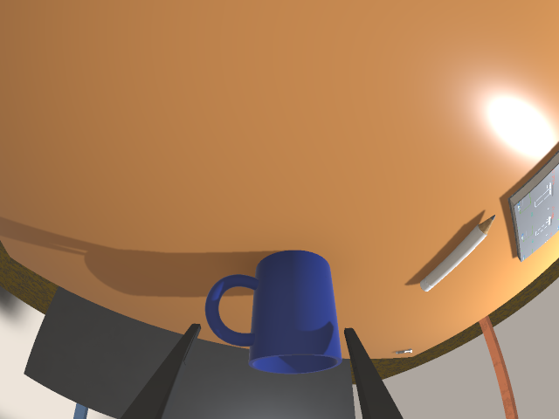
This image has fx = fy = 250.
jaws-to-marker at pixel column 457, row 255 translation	right: 17.1 cm / up: 2.6 cm / forward: 5.1 cm
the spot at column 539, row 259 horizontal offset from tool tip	right: 41.7 cm
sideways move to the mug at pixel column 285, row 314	right: 0.9 cm
